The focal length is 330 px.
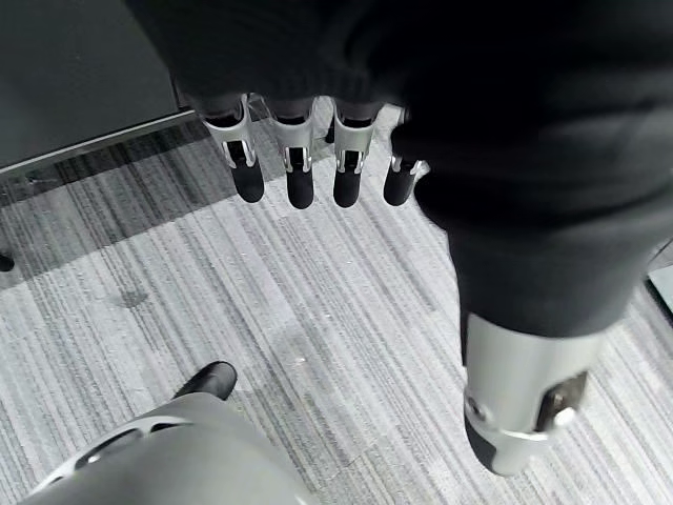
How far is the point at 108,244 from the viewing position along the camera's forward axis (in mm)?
571

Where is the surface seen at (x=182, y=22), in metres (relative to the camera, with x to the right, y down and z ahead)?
(-0.030, -0.047, 0.062)

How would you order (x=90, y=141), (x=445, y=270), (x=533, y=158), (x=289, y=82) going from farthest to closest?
(x=445, y=270) > (x=90, y=141) > (x=289, y=82) > (x=533, y=158)

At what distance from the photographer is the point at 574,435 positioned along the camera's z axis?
2.366 ft

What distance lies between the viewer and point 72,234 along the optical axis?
0.560m

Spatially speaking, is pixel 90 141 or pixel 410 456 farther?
pixel 410 456

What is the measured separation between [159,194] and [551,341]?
2.272 ft

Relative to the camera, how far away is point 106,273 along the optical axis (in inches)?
22.03

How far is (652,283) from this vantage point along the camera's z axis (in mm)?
900

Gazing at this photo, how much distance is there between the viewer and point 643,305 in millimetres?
888

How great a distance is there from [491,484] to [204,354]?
1.961ft

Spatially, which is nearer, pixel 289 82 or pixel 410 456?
pixel 289 82

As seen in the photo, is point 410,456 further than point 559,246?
Yes

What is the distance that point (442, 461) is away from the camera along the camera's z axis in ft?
2.050

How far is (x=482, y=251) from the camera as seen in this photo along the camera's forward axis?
0.206ft

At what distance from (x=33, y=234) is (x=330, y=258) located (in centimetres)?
50.7

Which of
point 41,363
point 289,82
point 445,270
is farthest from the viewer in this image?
point 445,270

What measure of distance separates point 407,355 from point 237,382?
33.0cm

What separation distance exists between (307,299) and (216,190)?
282mm

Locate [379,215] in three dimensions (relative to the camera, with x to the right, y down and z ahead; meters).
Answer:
(0.081, -0.129, 0.740)

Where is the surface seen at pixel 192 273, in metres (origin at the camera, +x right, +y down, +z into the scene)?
(-0.273, 0.001, 0.598)

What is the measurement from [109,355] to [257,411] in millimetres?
253

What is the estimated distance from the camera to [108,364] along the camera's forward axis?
0.526 meters
